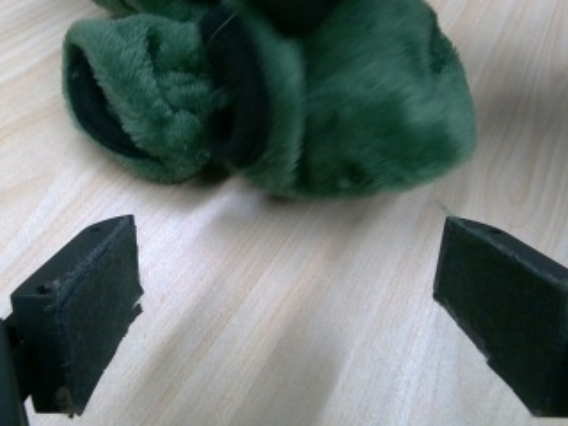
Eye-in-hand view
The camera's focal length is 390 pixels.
i need the depth for point [402, 348]
Write numbers in words.
five inches
Point [517, 68] — depth? Write numbers in words.
nine inches
Say the depth of point [442, 331]. Write numbers in words.
six inches
What's the depth of point [512, 228] in this frame? Write numbers in words.
seven inches
For this image, is point [302, 254] less than 4 inches away from the camera?
nope
